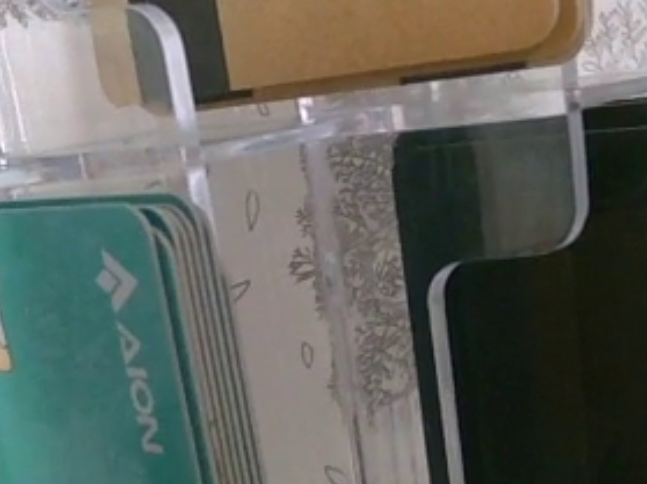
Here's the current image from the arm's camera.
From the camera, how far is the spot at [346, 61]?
I'd estimate 0.083 m.
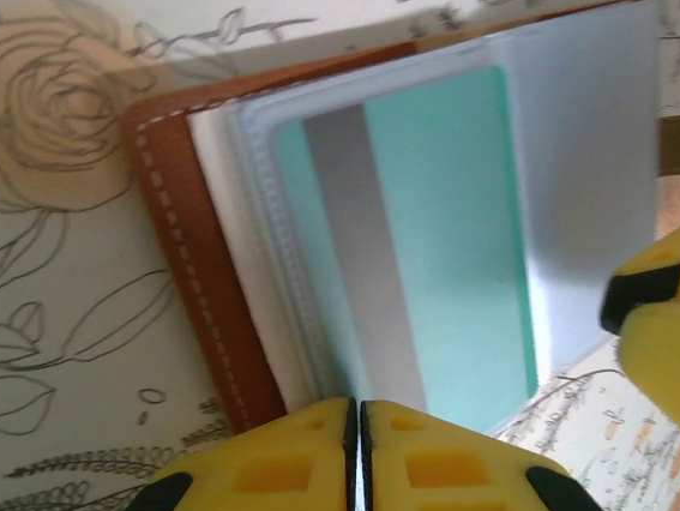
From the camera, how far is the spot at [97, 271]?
I'd estimate 0.072 m.
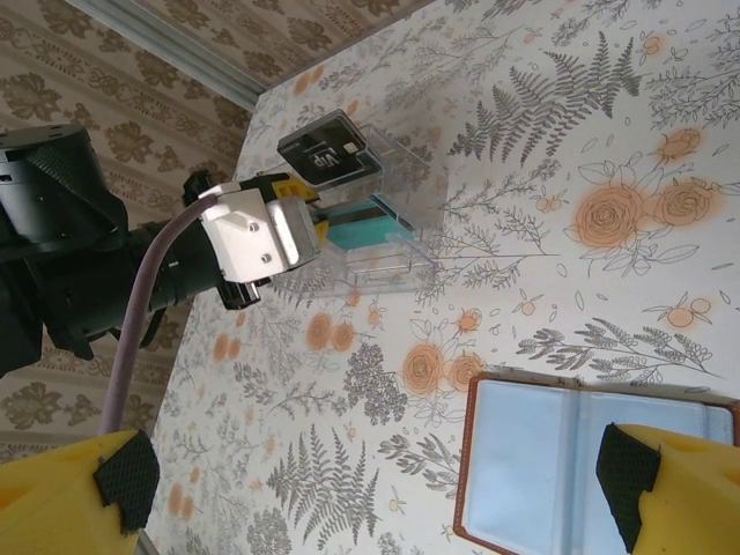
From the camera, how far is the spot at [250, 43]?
I'd estimate 0.723 m.
